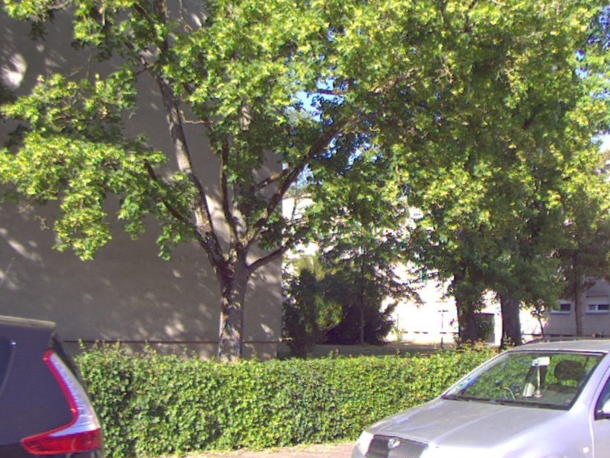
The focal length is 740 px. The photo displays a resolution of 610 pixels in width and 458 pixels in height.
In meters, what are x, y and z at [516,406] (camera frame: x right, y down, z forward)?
(1.48, 1.20, 5.10)

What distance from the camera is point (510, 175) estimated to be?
50.2 feet

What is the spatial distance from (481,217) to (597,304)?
132 ft

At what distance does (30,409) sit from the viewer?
3.16m

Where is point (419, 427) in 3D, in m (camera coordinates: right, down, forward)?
(0.80, 1.33, 5.05)

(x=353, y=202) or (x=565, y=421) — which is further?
(x=353, y=202)

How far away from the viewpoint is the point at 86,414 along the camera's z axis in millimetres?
3498

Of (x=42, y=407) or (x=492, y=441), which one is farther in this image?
(x=492, y=441)

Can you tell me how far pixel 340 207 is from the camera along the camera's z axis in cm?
1586

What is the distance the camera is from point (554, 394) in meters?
5.16

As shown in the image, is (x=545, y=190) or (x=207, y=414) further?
(x=545, y=190)

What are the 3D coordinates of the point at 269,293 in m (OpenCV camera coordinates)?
(-0.98, 1.73, 20.40)

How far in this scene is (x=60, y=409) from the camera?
3.31 metres

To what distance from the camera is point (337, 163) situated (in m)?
18.4

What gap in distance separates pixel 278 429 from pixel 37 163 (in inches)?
204

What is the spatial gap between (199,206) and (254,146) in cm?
361

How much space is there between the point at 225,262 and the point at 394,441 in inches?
429

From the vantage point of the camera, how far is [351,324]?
149 ft

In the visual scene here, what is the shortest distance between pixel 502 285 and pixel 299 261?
25.0 metres

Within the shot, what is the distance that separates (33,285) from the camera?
17.2 meters

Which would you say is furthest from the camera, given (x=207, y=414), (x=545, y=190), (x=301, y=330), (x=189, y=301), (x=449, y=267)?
(x=449, y=267)

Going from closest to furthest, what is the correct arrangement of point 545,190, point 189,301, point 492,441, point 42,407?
point 42,407
point 492,441
point 545,190
point 189,301

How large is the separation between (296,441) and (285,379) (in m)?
0.76
